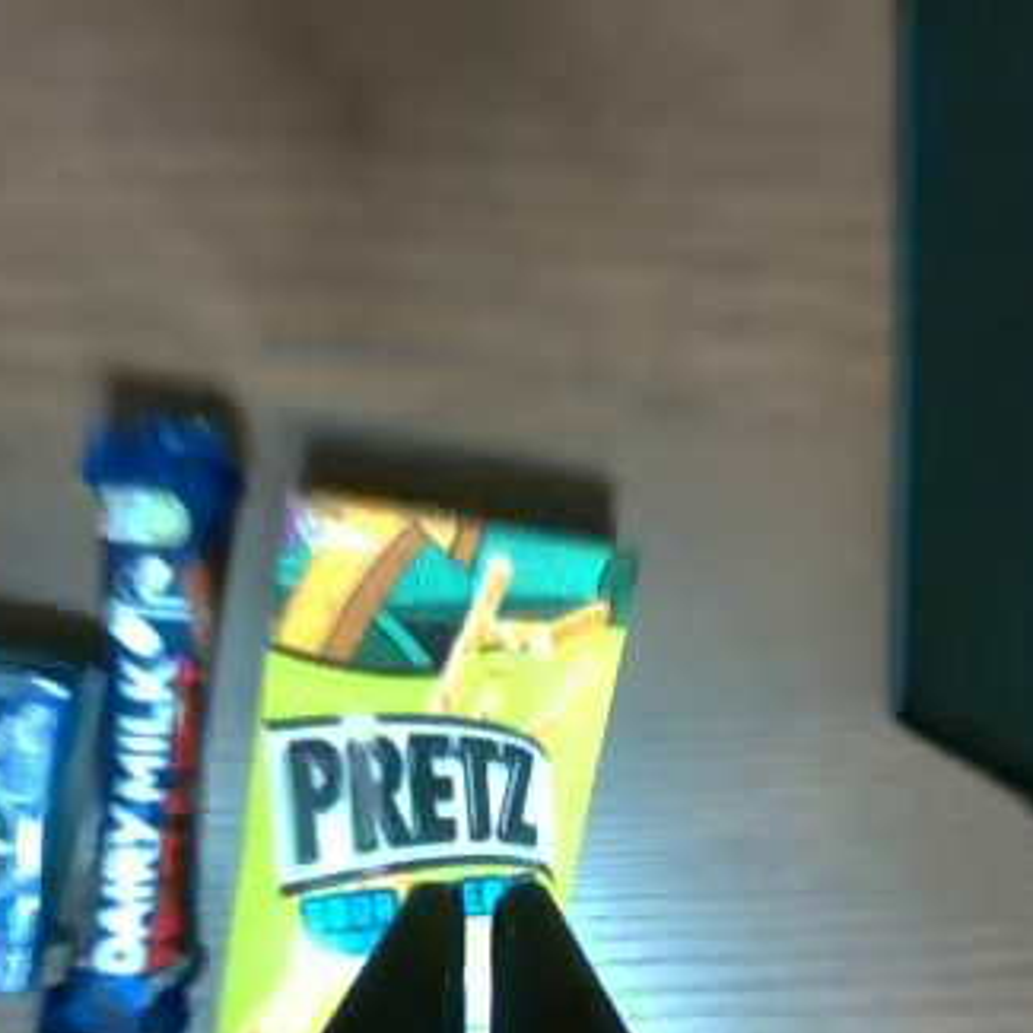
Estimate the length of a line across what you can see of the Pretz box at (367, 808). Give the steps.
Physical span: about 7.4 cm
Edges: (253, 794), (581, 836)
Apparent span = sqrt((581 - 253)^2 + (836 - 794)^2) = 331 px
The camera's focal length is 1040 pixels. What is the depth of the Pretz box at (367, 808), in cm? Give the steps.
Depth = focal length * physical span / apparent span = 1040 * 7.4 / 331 = 23.3 cm
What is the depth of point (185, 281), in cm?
23.6
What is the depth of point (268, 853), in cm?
22.8
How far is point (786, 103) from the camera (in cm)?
24.2
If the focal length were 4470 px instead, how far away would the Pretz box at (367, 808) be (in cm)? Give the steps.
Depth = focal length * physical span / apparent span = 4470 * 7.4 / 331 = 99.9 cm
